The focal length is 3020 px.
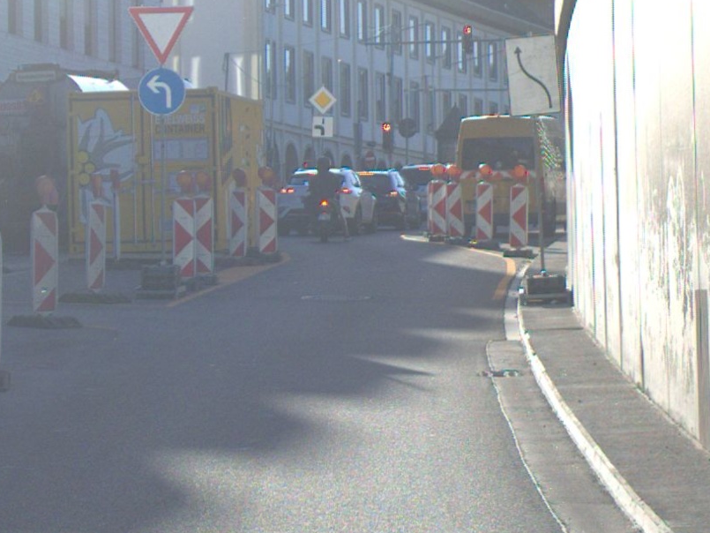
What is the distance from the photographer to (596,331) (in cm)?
2816

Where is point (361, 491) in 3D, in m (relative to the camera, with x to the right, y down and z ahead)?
(0.03, 1.16, 15.80)

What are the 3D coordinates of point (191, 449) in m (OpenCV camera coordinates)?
(-0.97, 1.08, 17.89)

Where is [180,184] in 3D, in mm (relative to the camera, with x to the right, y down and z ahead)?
(-2796, -1302, 48250)

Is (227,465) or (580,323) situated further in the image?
(580,323)

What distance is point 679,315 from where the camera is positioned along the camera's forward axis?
763 inches

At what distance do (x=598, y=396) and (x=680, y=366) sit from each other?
1.15 metres

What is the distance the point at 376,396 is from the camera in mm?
21660

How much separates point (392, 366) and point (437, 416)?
473 centimetres

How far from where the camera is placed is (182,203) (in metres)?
48.2

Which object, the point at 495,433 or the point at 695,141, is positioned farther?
the point at 495,433

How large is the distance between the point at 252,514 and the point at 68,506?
97cm

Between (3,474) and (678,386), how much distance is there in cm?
517

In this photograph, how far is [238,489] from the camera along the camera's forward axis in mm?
15687

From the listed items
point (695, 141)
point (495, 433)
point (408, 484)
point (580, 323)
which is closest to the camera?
point (408, 484)

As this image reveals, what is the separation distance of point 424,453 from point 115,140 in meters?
31.2

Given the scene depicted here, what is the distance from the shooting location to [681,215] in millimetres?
19142

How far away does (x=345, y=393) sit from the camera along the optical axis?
22.2 meters

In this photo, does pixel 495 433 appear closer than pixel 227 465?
No

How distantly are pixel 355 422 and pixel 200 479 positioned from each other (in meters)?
3.44

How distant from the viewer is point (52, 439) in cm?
1839

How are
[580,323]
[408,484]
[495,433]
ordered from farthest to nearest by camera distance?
1. [580,323]
2. [495,433]
3. [408,484]

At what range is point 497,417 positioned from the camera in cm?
2014
